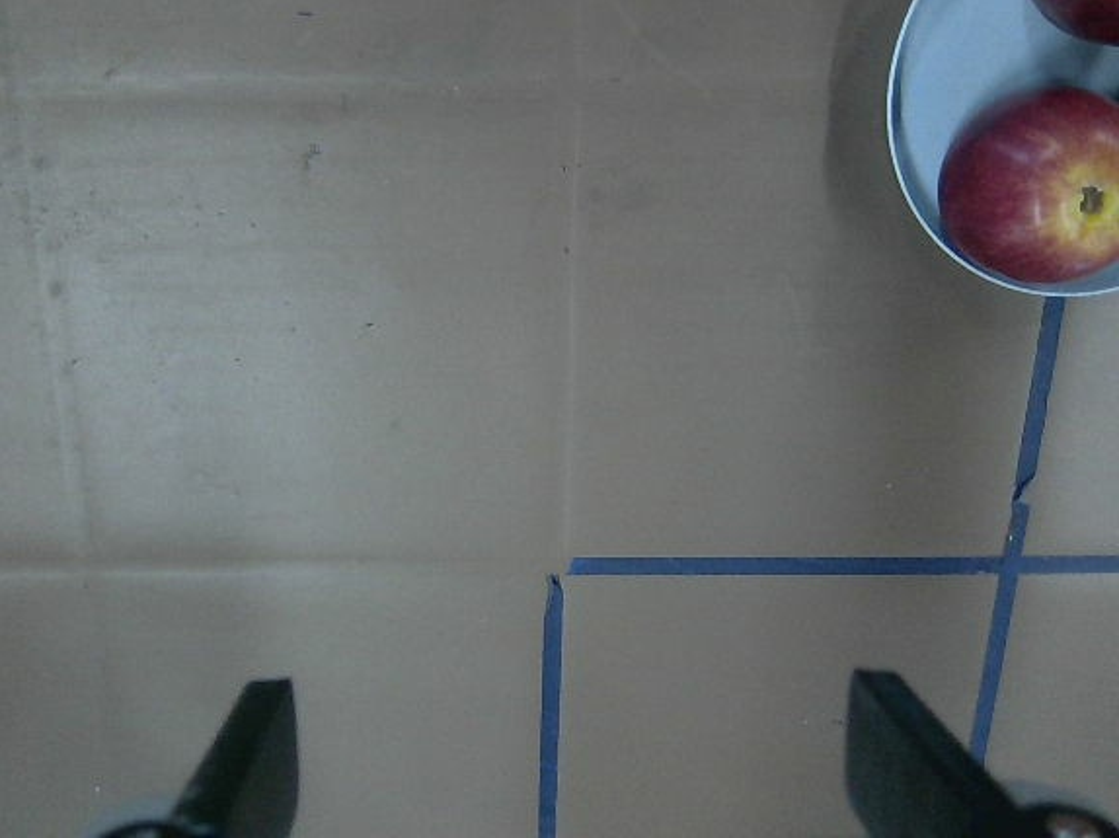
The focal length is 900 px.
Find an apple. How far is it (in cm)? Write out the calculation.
Location: (1030, 170)
Opposite edges: (1028, 92), (1028, 281)
Size in pixels = 281 - 92 = 189 px
True size: about 7.6 cm
Distance from the camera = focal length * true size / size in pixels = 900 * 7.6 / 189 = 36.2 cm
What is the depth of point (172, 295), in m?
0.425
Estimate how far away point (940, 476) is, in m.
0.452
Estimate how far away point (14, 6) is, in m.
0.390
